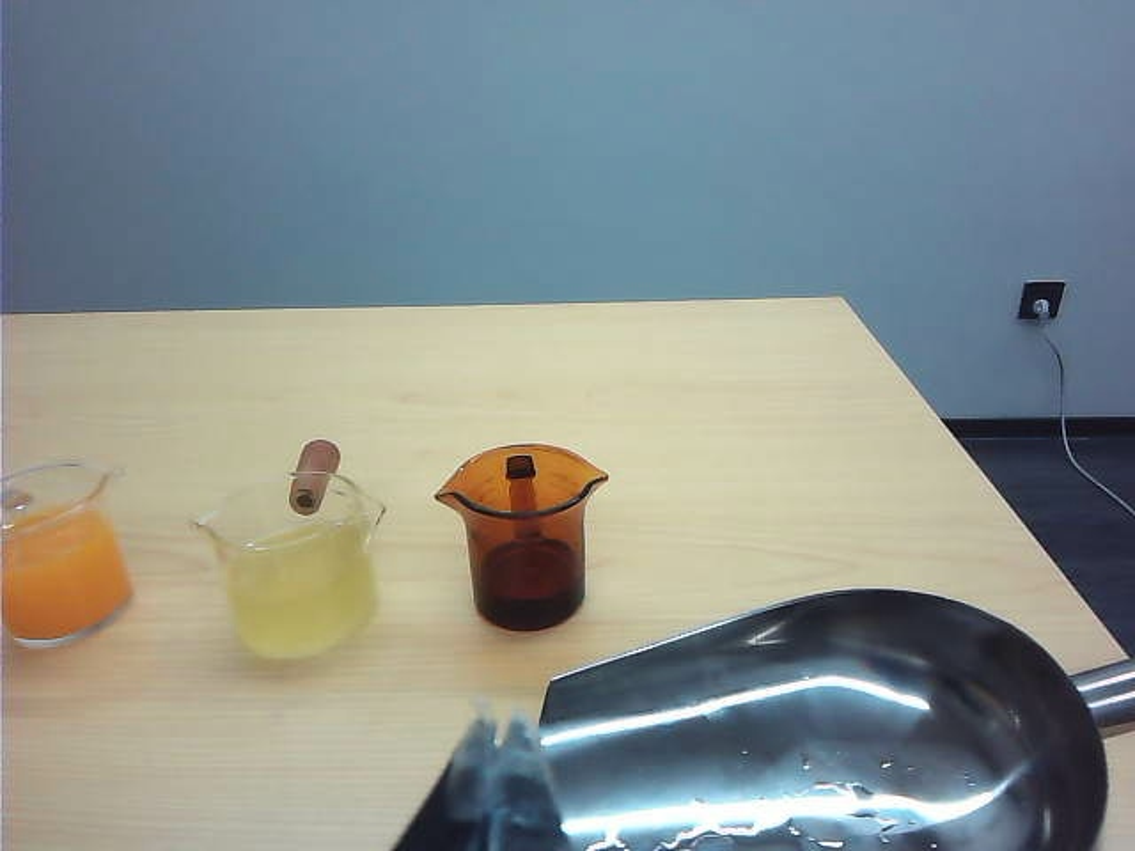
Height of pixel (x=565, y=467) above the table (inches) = 2.3
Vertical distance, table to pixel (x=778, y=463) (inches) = 0.0
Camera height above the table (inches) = 9.3
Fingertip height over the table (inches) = 6.2
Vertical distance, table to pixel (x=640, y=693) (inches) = 1.0
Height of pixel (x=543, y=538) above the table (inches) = 1.8
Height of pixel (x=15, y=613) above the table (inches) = 0.7
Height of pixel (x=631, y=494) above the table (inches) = 0.0
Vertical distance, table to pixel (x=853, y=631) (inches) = 1.5
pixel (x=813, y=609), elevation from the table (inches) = 1.6
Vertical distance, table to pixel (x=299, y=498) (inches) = 1.6
